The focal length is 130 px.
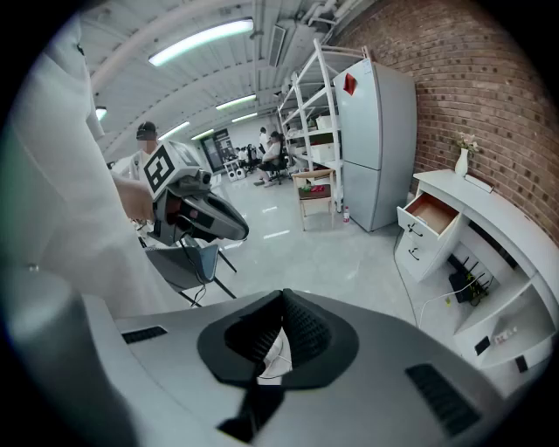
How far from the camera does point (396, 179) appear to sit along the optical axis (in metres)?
1.012

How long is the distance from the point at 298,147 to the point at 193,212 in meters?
3.473

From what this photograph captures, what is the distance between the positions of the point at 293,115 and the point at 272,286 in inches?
119.62

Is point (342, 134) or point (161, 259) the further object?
point (342, 134)

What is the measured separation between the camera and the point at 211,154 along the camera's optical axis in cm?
511.0

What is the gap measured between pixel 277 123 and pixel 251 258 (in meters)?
5.897

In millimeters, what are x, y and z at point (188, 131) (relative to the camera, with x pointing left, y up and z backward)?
(4090, 4008, -4346)

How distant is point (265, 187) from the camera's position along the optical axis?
3355 mm

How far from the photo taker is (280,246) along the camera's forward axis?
4.999ft

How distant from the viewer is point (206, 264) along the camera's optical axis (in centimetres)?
87.5

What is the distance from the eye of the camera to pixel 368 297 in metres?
0.829

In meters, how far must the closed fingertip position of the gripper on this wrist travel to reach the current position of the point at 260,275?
1.263

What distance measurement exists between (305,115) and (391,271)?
2.477 m

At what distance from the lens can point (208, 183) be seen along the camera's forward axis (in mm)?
224

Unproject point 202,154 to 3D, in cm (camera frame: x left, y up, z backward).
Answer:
(359.8, 311.8, -502.6)

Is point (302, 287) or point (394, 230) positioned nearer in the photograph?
point (302, 287)

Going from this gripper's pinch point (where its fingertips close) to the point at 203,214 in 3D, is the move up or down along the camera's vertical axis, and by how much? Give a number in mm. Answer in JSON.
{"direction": "up", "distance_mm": 66}

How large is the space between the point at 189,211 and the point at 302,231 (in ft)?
4.985

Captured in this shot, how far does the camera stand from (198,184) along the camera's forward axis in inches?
7.97

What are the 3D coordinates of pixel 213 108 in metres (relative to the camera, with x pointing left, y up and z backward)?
(2.539, 4.251, -3.651)

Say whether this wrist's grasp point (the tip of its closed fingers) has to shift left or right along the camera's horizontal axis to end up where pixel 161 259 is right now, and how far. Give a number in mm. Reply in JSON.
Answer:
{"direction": "left", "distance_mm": 660}

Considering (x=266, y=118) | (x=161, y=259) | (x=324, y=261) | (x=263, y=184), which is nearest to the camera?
(x=161, y=259)

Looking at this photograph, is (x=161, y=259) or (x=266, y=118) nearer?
(x=161, y=259)

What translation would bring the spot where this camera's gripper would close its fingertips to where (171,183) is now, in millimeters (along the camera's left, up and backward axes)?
(159, 112, -53)

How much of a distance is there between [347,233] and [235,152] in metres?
5.747

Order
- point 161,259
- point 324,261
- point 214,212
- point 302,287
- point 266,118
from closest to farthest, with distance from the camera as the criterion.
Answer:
point 214,212, point 161,259, point 302,287, point 324,261, point 266,118

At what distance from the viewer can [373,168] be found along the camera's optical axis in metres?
0.971
